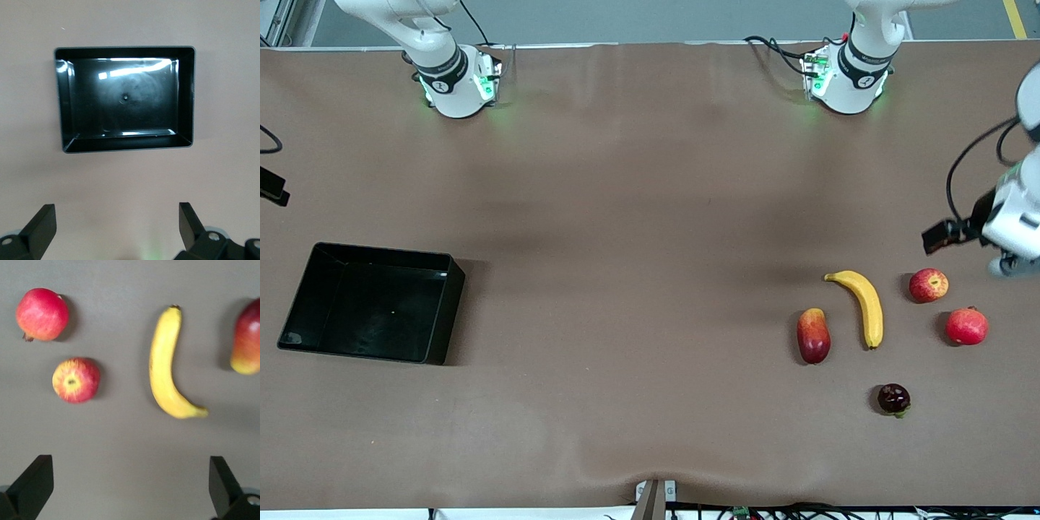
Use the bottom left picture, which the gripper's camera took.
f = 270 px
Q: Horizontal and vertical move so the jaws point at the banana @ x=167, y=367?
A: 4.2 cm right / 4.4 cm up
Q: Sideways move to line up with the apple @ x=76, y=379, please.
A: 9.9 cm left
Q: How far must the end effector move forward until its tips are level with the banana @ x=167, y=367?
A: 26.2 cm
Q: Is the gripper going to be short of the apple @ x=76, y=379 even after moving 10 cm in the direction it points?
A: yes
